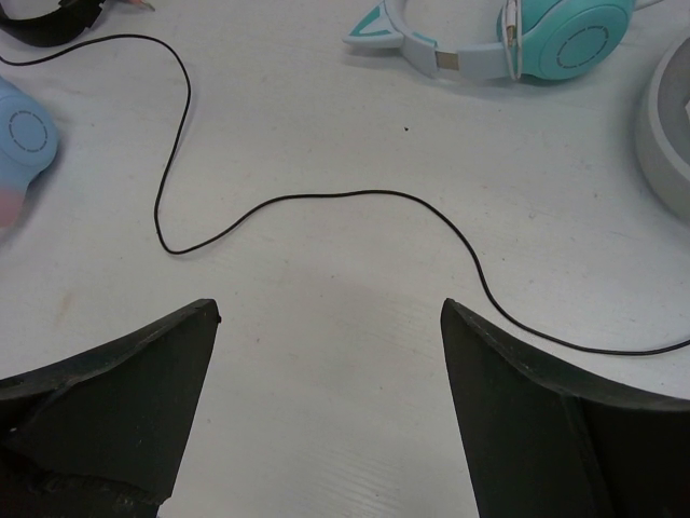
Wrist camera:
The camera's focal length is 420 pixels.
Along the viewing direction, how far away is the teal headset located at x=539, y=38?
A: 46.4 cm
B: 17.2 cm
C: 28.3 cm
C
Along the viewing direction, how far away is the table located at x=325, y=421?
A: 28.8 cm
B: 13.6 cm
A
Along the viewing direction, how far away is the surface at x=342, y=29?
A: 38.1 cm
B: 18.2 cm
A
Along the viewing direction, how far away is the surface at x=450, y=111?
A: 146.9 cm
B: 70.6 cm
C: 33.9 cm
C
